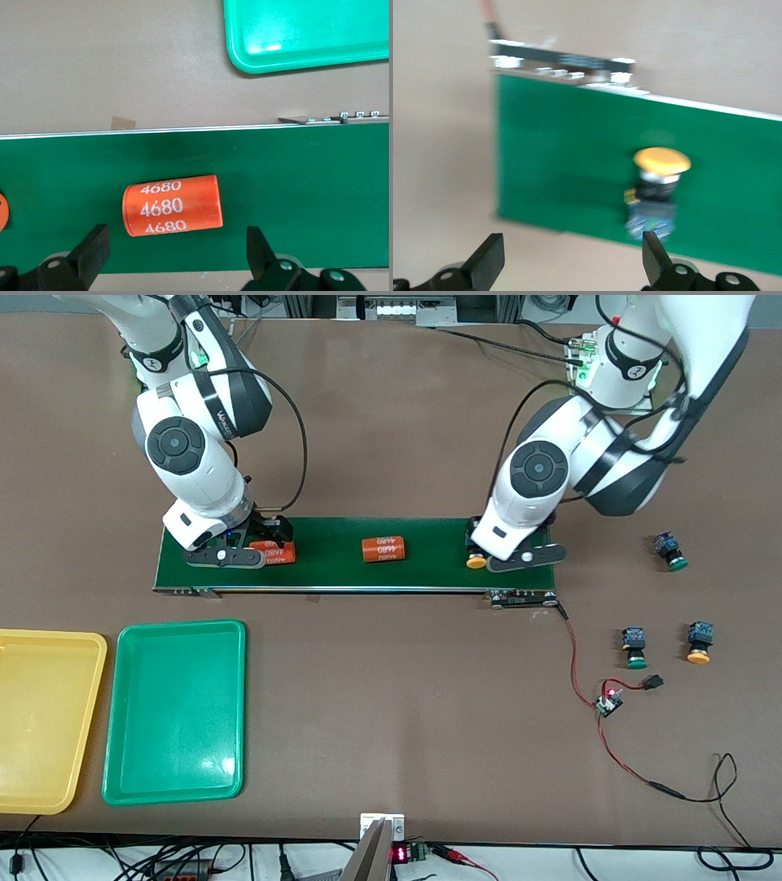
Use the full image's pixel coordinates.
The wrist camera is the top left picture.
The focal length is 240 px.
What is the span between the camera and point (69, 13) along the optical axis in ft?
0.866

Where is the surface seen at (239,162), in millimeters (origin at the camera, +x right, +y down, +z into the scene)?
(41, 15, 220)

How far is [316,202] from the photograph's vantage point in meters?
0.227

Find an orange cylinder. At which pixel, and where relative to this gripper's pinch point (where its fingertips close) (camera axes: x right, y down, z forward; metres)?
[173,205], offset (-0.008, -0.011, 0.031)

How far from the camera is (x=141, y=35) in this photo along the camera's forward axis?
0.267 m

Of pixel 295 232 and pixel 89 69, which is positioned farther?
pixel 89 69

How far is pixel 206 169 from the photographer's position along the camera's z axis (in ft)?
0.727

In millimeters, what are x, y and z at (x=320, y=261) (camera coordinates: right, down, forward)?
(127, 118, 239)

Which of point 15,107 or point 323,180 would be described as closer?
point 323,180

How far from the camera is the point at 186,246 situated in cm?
23.7

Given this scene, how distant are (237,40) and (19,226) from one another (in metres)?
0.293

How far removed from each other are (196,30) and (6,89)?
24.0cm

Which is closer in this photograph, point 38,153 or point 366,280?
point 38,153

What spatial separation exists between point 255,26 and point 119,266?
0.299 metres

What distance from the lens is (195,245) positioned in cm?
23.7

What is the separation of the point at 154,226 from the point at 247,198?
0.298 ft

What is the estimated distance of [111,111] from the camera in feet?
0.936

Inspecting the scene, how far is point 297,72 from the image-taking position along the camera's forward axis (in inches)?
10.68
